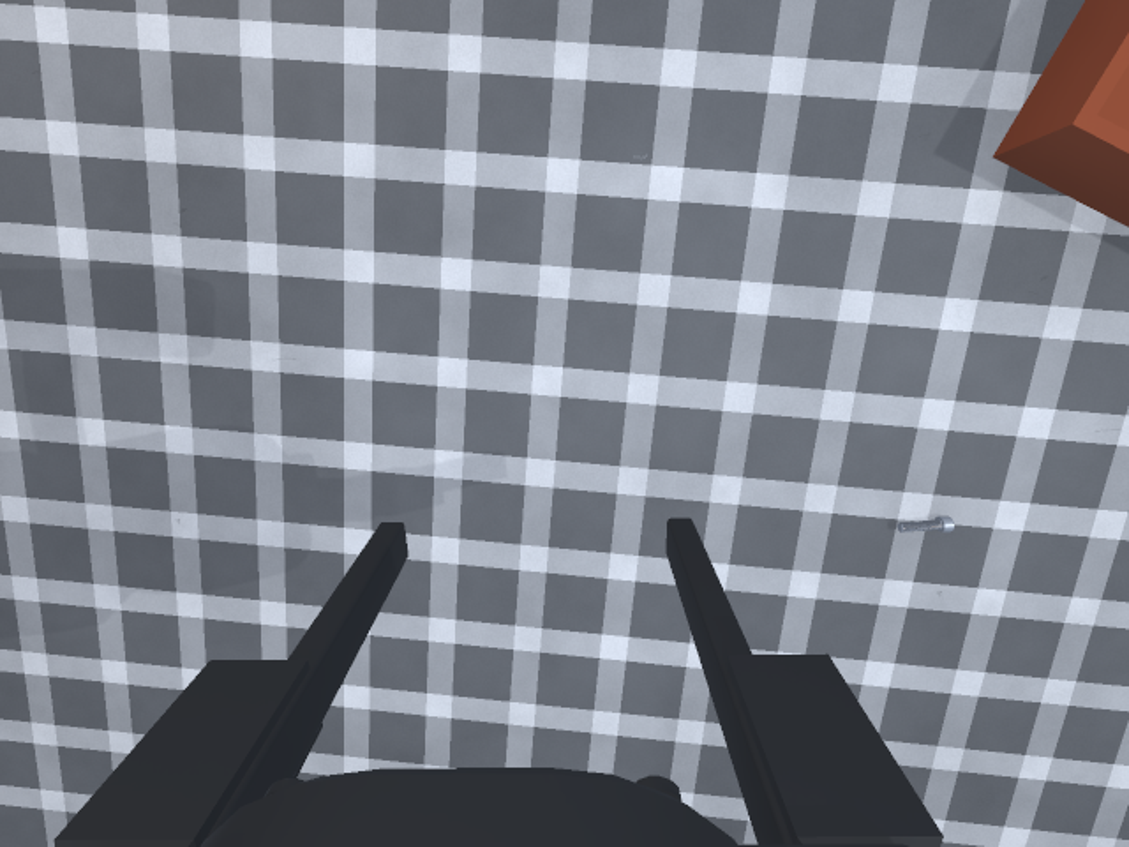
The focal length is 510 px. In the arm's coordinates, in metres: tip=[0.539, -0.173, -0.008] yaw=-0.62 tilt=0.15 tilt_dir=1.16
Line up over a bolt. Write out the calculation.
Bolt: pixel (928, 524)
Where the gripper would land: (554, 460)
Error right in the picture ≈ 0.147 m
Error up in the picture ≈ -0.027 m
Picture right, in the arm's axes = (cos(yaw), sin(yaw)) = (cos(-0.62), sin(-0.62)) = (0.814, -0.581)
Picture up, in the arm's axes = (-sin(yaw), cos(yaw)) = (0.581, 0.814)
Move = error right × picture right + error up × picture up = 0.147 × (0.814, -0.581) + (-0.027) × (0.581, 0.814) = (0.104, -0.107) m
New position = tip + move = (0.539, -0.173) + (0.104, -0.107) = (0.643, -0.280) m
Length of the move = √(0.104² + (-0.107)²) = 0.149 m
Lined up already (within 0.02 m)? 0.149 ≥ 0.02, so no
